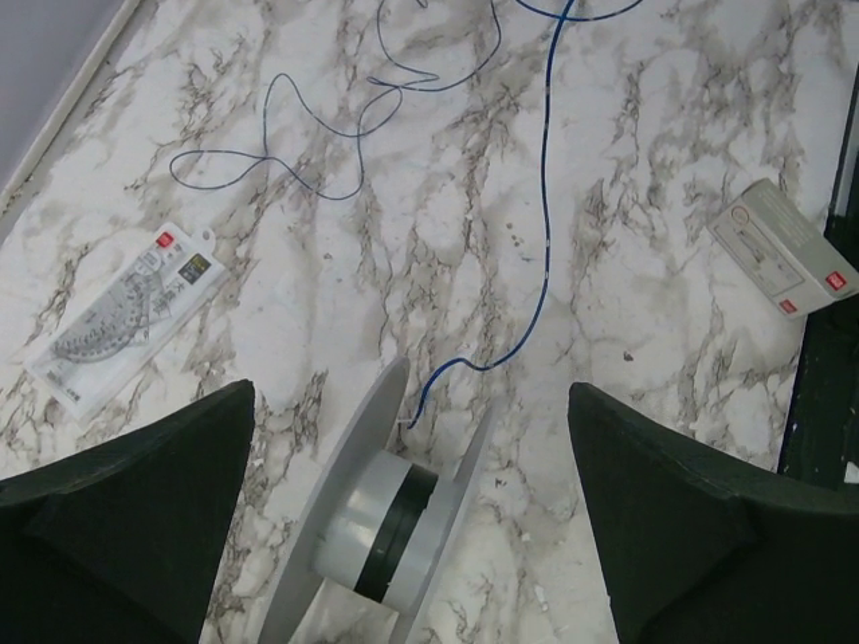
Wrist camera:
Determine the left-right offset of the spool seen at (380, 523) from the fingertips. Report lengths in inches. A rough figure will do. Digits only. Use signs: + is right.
-1
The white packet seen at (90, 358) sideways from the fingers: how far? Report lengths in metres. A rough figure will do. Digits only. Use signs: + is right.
-0.29
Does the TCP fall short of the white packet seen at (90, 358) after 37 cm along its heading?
No.
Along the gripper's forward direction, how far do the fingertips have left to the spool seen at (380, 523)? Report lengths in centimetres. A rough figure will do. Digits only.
2
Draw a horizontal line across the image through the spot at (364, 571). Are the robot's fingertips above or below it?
Above.
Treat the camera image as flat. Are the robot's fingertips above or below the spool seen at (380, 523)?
Above.
